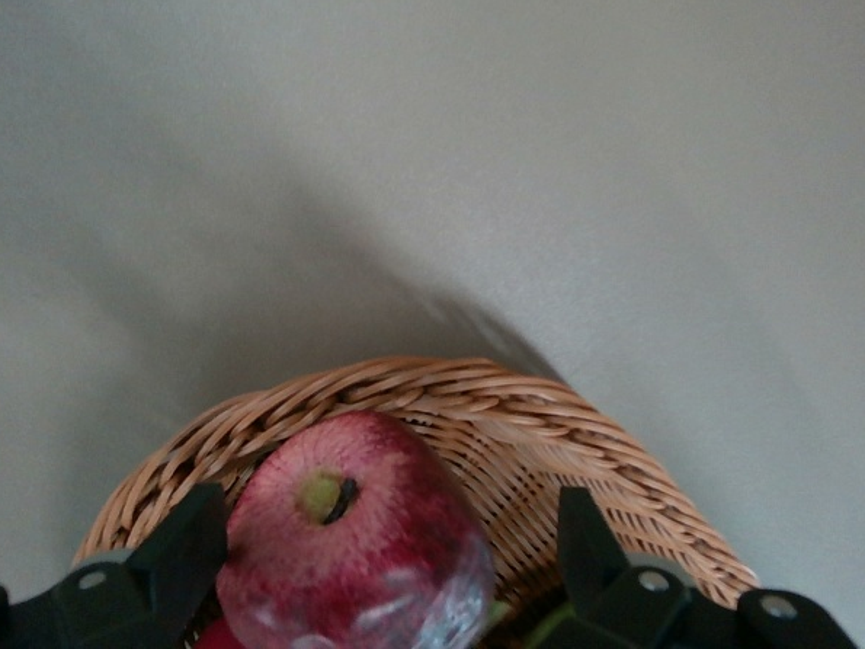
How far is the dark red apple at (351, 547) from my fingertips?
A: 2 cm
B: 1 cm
A

